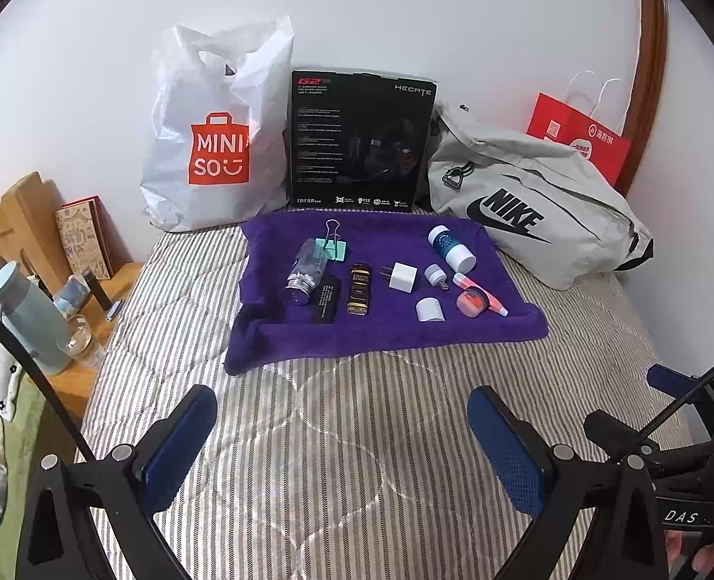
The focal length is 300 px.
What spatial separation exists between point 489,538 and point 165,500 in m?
0.27

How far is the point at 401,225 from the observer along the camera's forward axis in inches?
17.71

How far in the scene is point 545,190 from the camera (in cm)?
38.2

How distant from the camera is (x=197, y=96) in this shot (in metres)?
0.30

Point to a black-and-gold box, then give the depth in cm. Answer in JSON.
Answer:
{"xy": [360, 288], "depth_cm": 36.3}

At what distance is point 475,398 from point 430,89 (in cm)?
43.2

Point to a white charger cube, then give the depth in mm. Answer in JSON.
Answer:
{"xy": [404, 276], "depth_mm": 364}

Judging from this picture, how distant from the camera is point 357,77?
1.147ft

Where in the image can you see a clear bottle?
[304,272]

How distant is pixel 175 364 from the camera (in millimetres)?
281

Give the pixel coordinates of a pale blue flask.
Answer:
(35, 317)

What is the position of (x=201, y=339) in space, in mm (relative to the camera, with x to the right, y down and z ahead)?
(-176, 55, 308)

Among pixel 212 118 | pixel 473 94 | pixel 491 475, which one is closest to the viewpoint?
pixel 491 475

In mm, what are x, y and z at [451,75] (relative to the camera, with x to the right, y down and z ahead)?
(172, -384, 421)

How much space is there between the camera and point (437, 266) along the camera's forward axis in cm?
38.6

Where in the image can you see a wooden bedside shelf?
[77, 378]

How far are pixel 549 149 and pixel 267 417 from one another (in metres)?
0.53

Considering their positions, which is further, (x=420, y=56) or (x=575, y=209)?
(x=420, y=56)

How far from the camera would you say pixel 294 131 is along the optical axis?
0.40 metres

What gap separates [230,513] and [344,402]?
0.15 metres

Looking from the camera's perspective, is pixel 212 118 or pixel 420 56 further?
pixel 420 56

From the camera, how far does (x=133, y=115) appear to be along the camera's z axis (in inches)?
15.67

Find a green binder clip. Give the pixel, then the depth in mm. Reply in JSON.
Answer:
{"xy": [334, 246], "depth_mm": 401}
